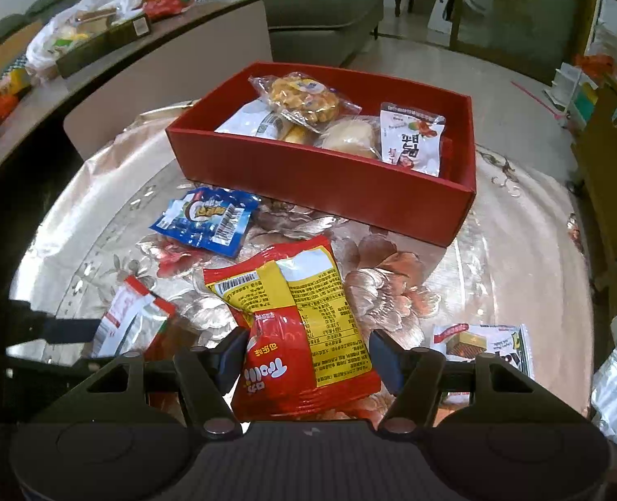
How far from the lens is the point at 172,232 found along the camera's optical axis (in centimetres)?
25.7

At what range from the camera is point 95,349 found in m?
0.164

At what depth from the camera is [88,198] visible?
0.317 m

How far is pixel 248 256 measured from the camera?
252 mm

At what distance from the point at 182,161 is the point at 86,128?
0.666 feet

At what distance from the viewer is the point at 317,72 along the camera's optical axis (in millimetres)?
336

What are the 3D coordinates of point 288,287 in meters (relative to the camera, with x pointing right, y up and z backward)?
(-0.009, -0.017, -0.136)

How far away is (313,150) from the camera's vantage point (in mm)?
221

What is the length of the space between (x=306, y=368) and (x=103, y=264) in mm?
251

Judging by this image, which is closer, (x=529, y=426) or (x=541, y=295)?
(x=529, y=426)

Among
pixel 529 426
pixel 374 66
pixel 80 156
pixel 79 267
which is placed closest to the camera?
pixel 529 426

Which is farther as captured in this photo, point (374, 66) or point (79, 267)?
point (374, 66)

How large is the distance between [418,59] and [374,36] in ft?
1.265

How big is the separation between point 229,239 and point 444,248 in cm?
18.5

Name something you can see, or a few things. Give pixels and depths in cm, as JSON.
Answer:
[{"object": "red box", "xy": [325, 180], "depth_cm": 24.1}]

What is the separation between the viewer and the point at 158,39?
367mm

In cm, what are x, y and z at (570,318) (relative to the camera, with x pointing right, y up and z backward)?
(24.0, -5.8, -19.7)

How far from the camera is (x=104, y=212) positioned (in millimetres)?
301
